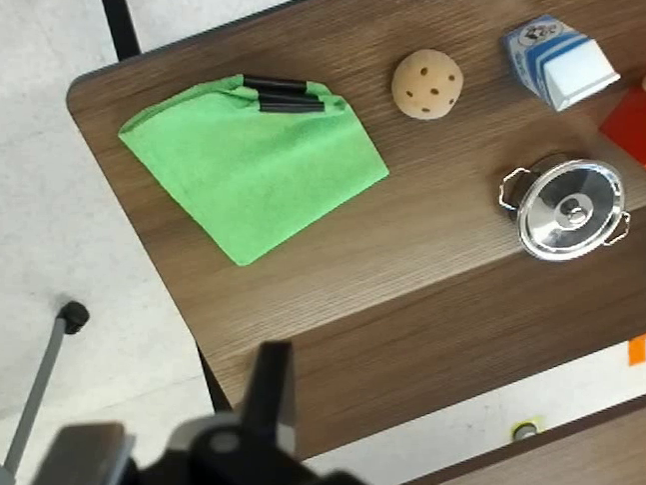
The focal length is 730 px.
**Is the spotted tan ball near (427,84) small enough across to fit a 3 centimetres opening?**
No.

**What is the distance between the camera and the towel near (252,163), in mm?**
574 millimetres.

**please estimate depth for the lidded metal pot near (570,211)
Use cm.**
62.5 centimetres.

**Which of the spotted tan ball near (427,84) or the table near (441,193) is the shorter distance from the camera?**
The spotted tan ball.

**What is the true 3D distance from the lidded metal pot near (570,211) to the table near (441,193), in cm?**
11.1 centimetres.

